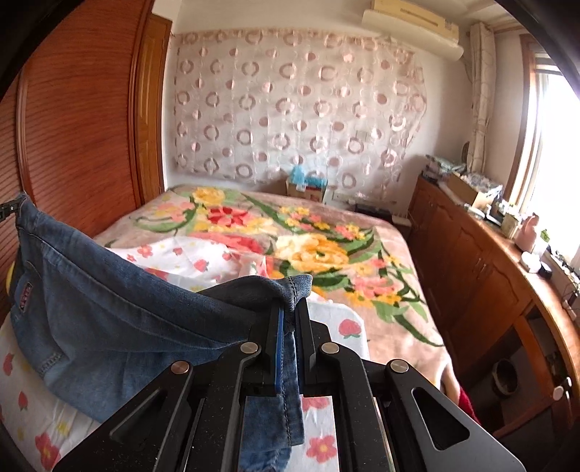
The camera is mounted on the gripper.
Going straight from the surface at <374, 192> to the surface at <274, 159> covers 0.92 m.
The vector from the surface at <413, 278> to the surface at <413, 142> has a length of 1.37 m.
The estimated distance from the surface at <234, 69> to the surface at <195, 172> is 1.04 m.
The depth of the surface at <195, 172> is 1.95 m.
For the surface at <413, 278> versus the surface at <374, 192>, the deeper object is the surface at <374, 192>.
